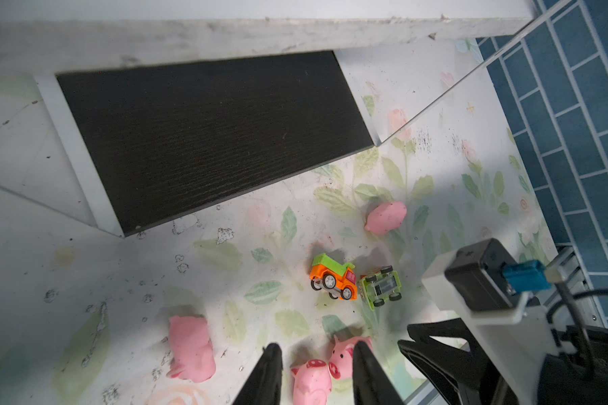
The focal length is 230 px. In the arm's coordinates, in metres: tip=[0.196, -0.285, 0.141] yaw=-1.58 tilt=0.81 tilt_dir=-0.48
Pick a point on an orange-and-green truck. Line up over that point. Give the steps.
Orange-and-green truck: pixel (332, 276)
Spot straight below the gripper: (255, 307)
Offset right in the picture ≈ 0.062 m
Offset up in the picture ≈ 0.026 m
Picture right, in the arm's axes = (cos(yaw), sin(yaw)) = (cos(-1.58), sin(-1.58)) = (-0.009, -1.000)
Picture up, in the arm's axes = (-sin(yaw), cos(yaw)) = (1.000, -0.009)
Move = offset right × picture right + offset up × picture up = 0.062 × (-0.009, -1.000) + 0.026 × (1.000, -0.009) = (0.025, -0.062) m
Goal = tip + move = (0.196, -0.285) + (0.025, -0.062) = (0.221, -0.347) m
Distance to move = √(0.025² + (-0.062)²) = 0.067 m
Lined up before the move (within 0.02 m)? 0.067 ≥ 0.02, so no
